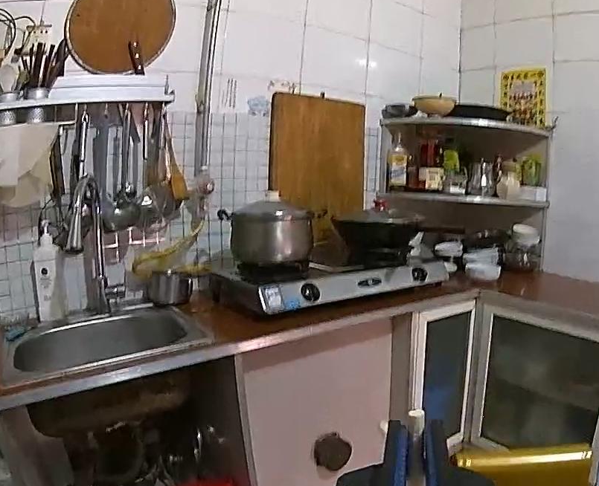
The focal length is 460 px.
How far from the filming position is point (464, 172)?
6.187ft

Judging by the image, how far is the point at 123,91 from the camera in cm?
129.0

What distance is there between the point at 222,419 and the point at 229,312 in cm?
28.9

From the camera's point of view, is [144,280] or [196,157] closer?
[144,280]

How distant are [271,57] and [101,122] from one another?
67.1cm

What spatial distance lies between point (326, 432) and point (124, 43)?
1368 millimetres

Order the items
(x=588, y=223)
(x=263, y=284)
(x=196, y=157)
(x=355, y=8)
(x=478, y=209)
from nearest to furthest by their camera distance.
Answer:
1. (x=263, y=284)
2. (x=196, y=157)
3. (x=588, y=223)
4. (x=355, y=8)
5. (x=478, y=209)

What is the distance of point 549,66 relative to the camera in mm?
1771

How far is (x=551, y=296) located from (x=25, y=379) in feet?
5.08

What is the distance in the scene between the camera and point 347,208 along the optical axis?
6.102 ft

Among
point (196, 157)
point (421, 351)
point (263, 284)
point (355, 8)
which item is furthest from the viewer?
point (355, 8)

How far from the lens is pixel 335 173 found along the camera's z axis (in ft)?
5.99

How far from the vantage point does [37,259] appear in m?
1.21

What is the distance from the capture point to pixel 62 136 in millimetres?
1228

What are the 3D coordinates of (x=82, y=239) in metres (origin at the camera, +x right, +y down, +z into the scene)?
(-0.535, -0.028, 1.039)

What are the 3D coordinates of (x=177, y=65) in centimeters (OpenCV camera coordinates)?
(-43.5, -60.3, 144.3)

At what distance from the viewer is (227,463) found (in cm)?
117.2

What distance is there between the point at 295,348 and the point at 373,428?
460 mm

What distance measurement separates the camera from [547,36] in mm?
1766

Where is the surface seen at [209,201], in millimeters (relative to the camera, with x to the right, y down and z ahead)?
(-303, -142, 1518)

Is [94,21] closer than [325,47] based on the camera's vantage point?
Yes

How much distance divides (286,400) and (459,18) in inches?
82.41

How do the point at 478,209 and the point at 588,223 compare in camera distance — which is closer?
the point at 588,223
